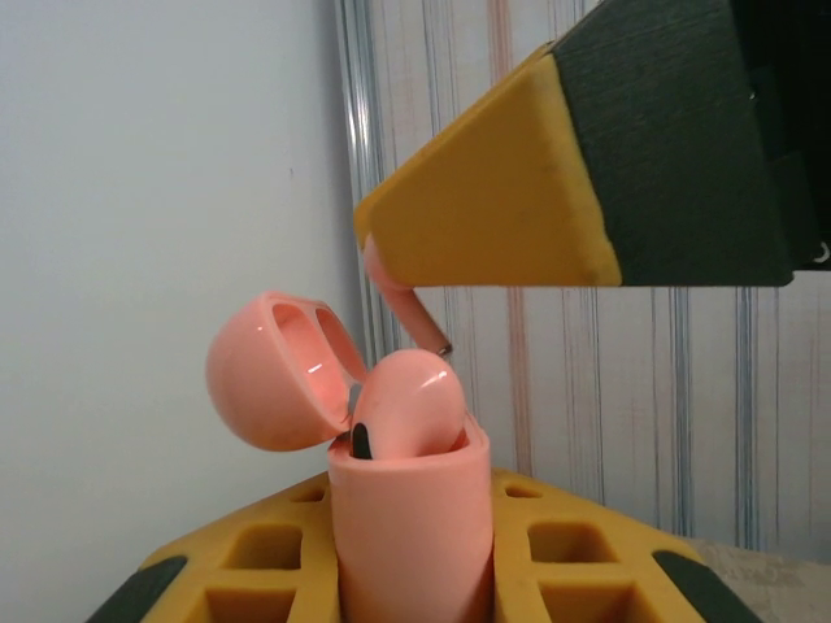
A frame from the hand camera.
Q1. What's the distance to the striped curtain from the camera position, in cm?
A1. Looks like 66.7 cm.

